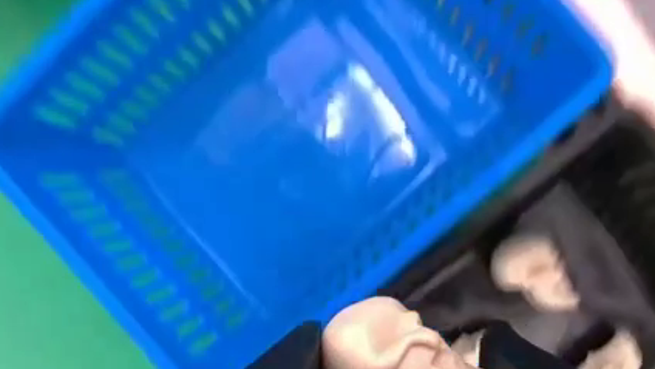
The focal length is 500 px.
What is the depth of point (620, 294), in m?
0.187
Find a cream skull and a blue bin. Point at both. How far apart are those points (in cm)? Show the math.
Cream skull: at (526, 264), depth: about 17.8 cm
Blue bin: at (251, 132), depth: about 18.9 cm
Offset in the image plane: about 11.2 cm
Depth offset = 18.9 - 17.8 = 1.1 cm
Distance = sqrt(offset in the image plane^2 + depth offset^2) = sqrt(11.2^2 + 1.1^2) = 11.3 cm
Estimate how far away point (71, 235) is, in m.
0.140
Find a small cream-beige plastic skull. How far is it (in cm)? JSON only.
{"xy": [391, 360], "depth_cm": 9.5}
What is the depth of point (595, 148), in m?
0.140
